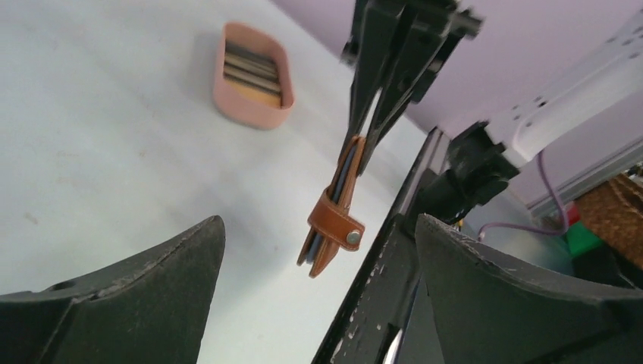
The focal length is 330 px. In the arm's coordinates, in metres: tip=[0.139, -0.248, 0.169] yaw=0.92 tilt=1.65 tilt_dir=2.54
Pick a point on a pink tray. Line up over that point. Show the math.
Pink tray: pixel (253, 108)
Spot straight below the gripper: (214, 337)
Error right in the picture ≈ -0.023 m, after correcting for the viewing angle (in raw pixels, the point is right of the landing spot)
Error up in the picture ≈ 0.254 m
Picture right, in the arm's axes = (cos(yaw), sin(yaw)) = (cos(0.92), sin(0.92)) = (0.606, 0.796)
Picture up, in the arm's axes = (-sin(yaw), cos(yaw)) = (-0.796, 0.606)
Move = error right × picture right + error up × picture up = -0.023 × (0.606, 0.796) + 0.254 × (-0.796, 0.606) = (-0.216, 0.136) m
Goal = tip + move = (0.139, -0.248) + (-0.216, 0.136) = (-0.077, -0.112) m
Distance to move = √((-0.216)² + 0.136²) = 0.255 m
Lined up before moving (within 0.02 m)? 0.255 ≥ 0.02, so no
